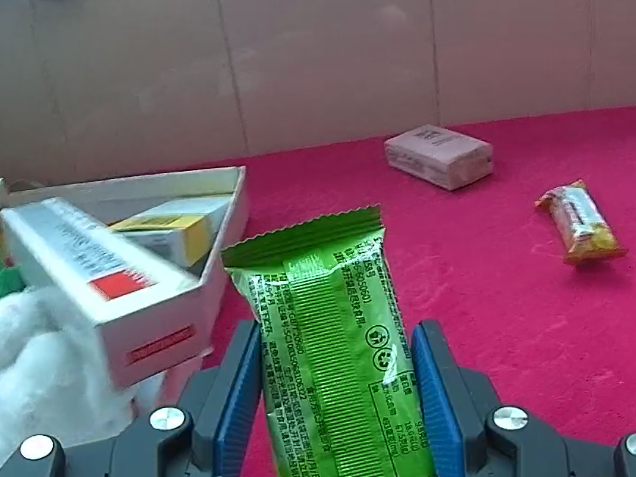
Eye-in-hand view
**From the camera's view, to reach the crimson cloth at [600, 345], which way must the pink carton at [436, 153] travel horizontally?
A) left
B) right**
B) right

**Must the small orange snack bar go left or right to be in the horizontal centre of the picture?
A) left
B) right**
A) left

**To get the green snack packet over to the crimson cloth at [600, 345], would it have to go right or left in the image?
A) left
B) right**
B) right

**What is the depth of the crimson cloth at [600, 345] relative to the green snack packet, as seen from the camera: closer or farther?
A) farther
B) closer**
A) farther

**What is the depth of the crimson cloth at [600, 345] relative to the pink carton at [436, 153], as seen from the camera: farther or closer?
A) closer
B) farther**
A) closer

